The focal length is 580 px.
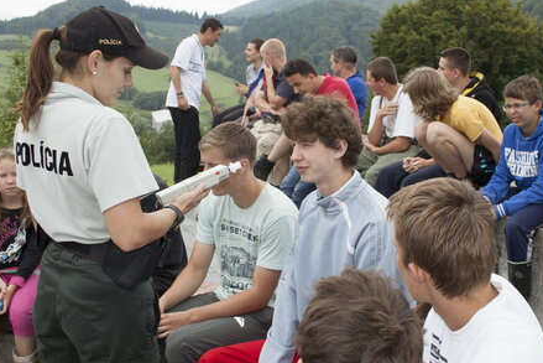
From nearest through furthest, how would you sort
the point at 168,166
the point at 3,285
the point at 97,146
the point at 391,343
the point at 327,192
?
1. the point at 391,343
2. the point at 97,146
3. the point at 327,192
4. the point at 3,285
5. the point at 168,166

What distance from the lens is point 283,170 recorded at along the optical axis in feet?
22.0

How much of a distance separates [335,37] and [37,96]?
76.7 meters

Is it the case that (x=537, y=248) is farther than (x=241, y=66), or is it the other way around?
(x=241, y=66)

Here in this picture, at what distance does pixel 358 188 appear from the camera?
101 inches

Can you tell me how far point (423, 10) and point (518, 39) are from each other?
6.25 m

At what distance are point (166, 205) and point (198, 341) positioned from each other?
73 cm

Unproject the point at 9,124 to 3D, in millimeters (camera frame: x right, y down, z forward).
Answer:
(-5938, -1295, 13722)

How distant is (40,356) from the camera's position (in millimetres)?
2423

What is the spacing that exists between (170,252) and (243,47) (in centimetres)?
7480

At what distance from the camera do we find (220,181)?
3.00 meters

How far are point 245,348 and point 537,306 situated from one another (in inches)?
82.6

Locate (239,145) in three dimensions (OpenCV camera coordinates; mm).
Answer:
(-171, -194, 3164)

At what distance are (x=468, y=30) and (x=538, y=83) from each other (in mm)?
33289

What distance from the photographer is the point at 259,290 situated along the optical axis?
2.98m

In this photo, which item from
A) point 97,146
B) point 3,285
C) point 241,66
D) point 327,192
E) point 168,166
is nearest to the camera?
point 97,146

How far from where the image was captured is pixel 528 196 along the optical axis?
12.5ft

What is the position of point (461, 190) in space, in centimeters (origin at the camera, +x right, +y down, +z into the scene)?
(59, 3, 175)

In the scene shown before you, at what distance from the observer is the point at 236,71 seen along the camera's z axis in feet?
227

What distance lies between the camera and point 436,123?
463 cm

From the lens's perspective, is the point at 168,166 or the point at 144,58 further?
the point at 168,166

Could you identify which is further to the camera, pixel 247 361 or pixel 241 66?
pixel 241 66

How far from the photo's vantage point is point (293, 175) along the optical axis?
20.5 feet
